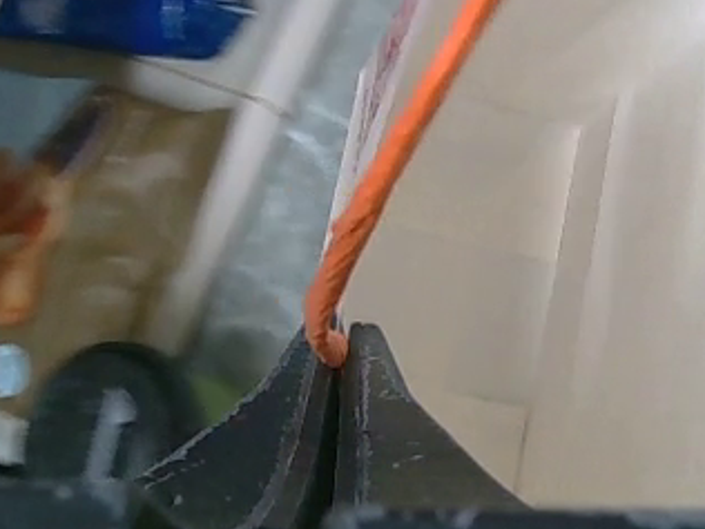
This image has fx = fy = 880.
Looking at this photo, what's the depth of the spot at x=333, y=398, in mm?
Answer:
110 millimetres.
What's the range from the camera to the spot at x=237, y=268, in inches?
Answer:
19.3 inches.
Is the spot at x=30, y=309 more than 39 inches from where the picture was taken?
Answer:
No.
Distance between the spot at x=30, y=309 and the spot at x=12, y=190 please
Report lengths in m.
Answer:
0.070 metres.
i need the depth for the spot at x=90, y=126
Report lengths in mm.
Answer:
473 millimetres.
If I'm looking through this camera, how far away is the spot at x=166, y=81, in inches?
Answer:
19.7 inches.
